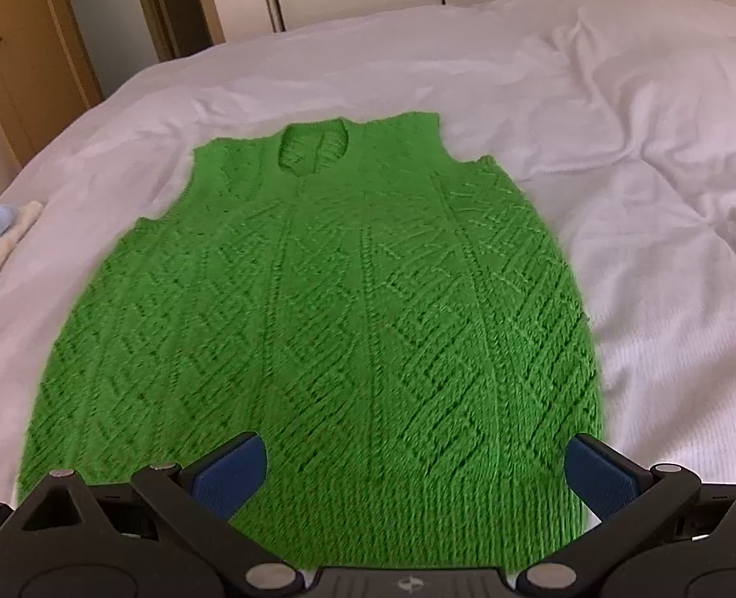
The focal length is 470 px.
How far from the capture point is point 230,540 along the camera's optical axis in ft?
0.210

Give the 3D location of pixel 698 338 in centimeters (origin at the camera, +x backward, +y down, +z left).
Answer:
(-24.2, 2.2, -20.5)

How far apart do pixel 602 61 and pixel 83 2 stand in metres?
3.579

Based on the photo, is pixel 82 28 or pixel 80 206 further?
pixel 82 28

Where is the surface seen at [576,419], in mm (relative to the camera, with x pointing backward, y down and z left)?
(-218, 61, -105)

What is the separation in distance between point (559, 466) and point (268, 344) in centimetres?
18.1

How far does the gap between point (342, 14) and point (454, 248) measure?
82.85 inches

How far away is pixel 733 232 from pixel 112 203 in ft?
2.352

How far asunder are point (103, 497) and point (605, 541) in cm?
9.2

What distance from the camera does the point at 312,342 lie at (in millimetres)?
279

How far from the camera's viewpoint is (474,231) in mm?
330

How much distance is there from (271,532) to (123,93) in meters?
1.320

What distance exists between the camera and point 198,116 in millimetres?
702

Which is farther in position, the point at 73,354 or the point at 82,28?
the point at 82,28

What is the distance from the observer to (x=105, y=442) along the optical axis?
25.5 centimetres

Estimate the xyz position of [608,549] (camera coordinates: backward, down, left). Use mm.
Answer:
(-57, 37, -35)

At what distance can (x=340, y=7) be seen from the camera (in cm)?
191.7

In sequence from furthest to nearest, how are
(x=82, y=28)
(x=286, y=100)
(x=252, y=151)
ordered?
(x=82, y=28), (x=286, y=100), (x=252, y=151)

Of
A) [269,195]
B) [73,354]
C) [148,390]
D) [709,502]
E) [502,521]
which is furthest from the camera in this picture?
[269,195]

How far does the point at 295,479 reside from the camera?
0.221 metres

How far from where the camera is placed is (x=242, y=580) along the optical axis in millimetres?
55

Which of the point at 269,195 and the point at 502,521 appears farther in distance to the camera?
the point at 269,195

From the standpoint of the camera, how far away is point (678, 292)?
0.269m
